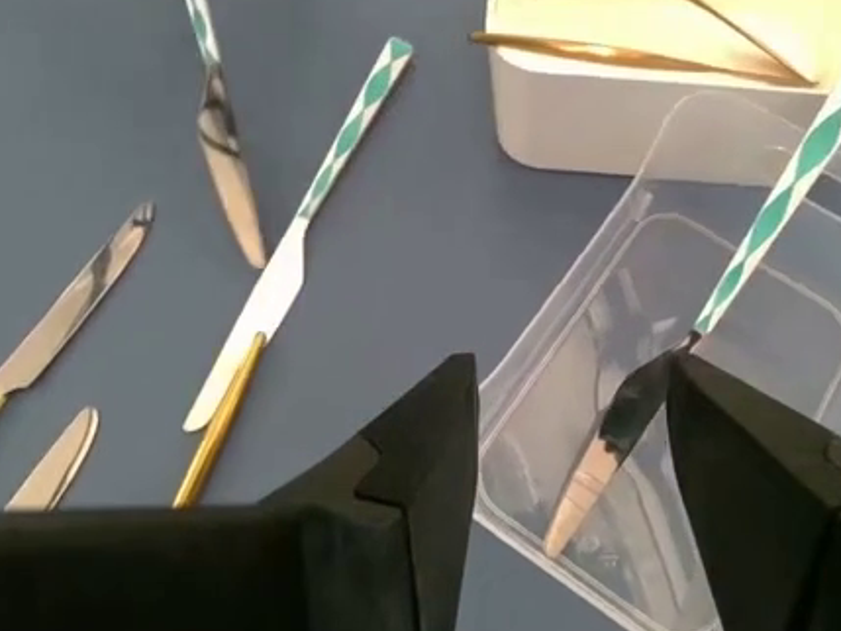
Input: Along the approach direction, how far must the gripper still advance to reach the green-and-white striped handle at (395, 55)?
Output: 286 mm
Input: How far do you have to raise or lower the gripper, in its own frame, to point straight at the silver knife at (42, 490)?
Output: 113 mm down
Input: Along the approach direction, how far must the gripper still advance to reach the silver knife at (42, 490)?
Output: 119 mm
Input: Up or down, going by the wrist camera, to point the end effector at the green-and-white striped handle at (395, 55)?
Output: Up
